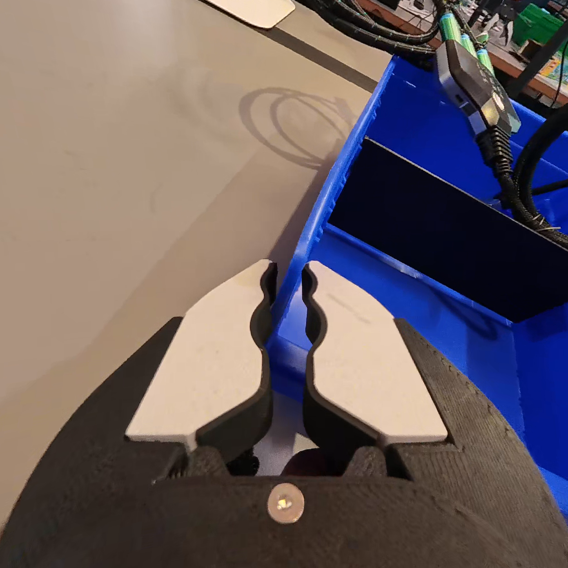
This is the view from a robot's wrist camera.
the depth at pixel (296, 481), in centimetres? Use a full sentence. From the lens, pixel (296, 481) is about 5.2 centimetres away.
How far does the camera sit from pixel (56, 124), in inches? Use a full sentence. Pixel (56, 124) appears at a camera distance of 9.2 inches.
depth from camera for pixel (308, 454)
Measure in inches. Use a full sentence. The depth of pixel (308, 454) is 6.5 inches.
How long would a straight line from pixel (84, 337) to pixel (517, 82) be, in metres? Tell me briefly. Straight-line distance, pixel (84, 337) to pixel (517, 82): 0.760 metres.
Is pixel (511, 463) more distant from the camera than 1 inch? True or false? True
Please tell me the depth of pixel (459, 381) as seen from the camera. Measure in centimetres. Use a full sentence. The distance between the lens and pixel (459, 381) is 7.3 centimetres.
